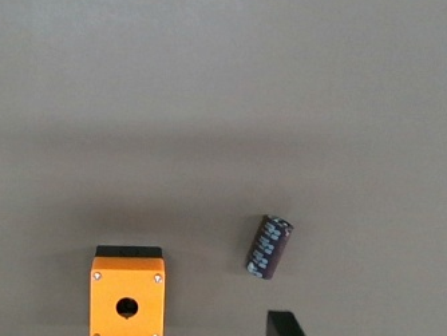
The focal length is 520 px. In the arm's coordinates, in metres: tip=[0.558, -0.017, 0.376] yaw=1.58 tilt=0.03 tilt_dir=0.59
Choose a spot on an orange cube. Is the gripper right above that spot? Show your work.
Orange cube: pixel (127, 301)
Where the gripper would land: (134, 142)
Gap right in the image: about -0.008 m
Gap up in the image: about -0.162 m
Image right, in the arm's axes = (cos(yaw), sin(yaw)) = (cos(1.58), sin(1.58)) = (-0.009, 1.000)
Image up, in the arm's axes = (-sin(yaw), cos(yaw)) = (-1.000, -0.009)
Move = gap right * image right + gap up * image up = -0.008 * (-0.009, 1.000) + (-0.162) * (-1.000, -0.009) = (0.162, -0.007) m
Goal = tip + move = (0.558, -0.017) + (0.162, -0.007) = (0.720, -0.024) m
Length of the move = sqrt(0.162^2 + (-0.007)^2) = 0.162 m
Lined up (within 0.02 m)? 0.162 >= 0.02, so no
